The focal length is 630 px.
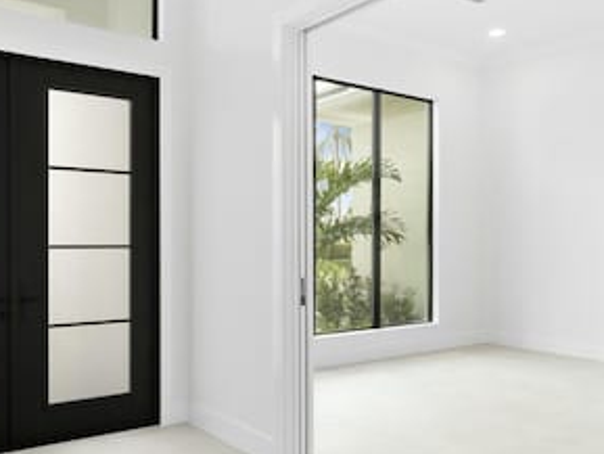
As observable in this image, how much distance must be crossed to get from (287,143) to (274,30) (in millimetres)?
616

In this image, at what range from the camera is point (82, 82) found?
12.6 ft

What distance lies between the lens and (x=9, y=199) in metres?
3.60

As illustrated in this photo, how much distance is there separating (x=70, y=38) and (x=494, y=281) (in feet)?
17.2

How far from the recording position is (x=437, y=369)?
578cm

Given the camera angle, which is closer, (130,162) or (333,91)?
(130,162)

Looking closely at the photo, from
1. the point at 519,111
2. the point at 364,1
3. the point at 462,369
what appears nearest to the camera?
the point at 364,1

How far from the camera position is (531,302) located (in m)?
6.80

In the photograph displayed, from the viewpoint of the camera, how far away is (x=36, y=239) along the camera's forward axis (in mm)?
3677

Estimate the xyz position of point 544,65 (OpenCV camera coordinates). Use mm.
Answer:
(2570, -1702, 6722)

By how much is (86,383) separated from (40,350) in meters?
0.35

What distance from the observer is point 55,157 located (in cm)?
376

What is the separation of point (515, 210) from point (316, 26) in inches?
175

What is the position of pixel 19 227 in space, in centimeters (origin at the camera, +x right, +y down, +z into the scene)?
(-161, 0, 363)

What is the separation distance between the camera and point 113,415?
3895 mm

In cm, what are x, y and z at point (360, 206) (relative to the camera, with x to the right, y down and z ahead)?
(62, -22, 665)

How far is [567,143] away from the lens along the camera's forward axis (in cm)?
655

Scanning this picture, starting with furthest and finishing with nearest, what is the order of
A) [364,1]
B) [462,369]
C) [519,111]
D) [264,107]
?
1. [519,111]
2. [462,369]
3. [264,107]
4. [364,1]

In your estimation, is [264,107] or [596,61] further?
[596,61]

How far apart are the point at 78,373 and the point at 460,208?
4.61m

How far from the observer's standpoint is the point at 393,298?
6797mm

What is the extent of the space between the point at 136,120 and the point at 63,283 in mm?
1113

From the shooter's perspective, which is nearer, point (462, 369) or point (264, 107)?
point (264, 107)
